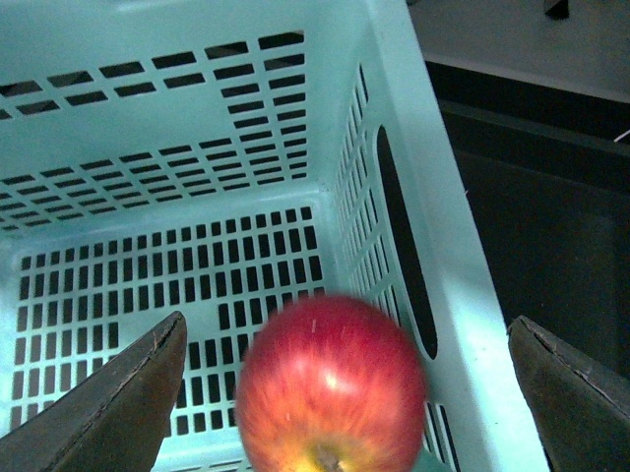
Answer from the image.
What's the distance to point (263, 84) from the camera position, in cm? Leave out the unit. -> 23.9
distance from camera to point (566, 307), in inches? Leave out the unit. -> 19.9
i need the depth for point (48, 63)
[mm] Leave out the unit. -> 199
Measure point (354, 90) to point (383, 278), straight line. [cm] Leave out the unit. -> 10.7
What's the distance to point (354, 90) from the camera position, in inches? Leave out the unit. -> 8.6
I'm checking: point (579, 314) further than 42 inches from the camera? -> no
